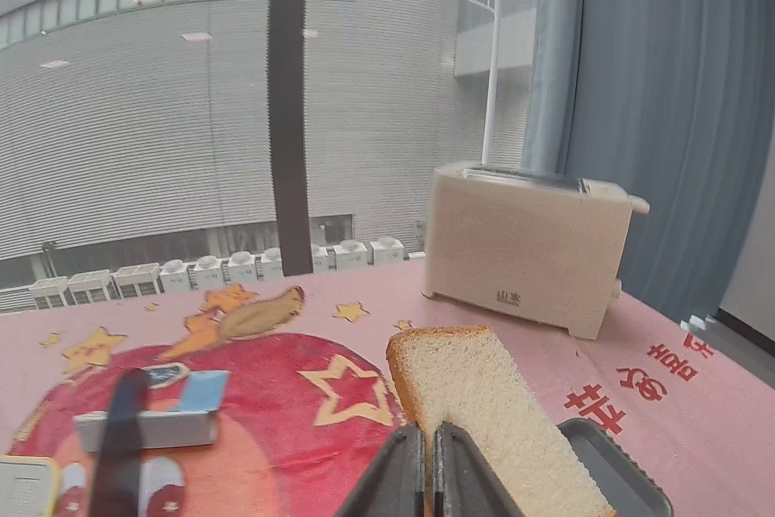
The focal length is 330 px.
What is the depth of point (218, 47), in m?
0.572
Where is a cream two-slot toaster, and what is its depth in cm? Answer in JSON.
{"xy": [516, 243], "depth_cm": 35.0}
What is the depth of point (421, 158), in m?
0.855
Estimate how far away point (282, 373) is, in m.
0.265
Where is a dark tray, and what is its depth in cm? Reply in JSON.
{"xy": [645, 510], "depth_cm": 15.5}
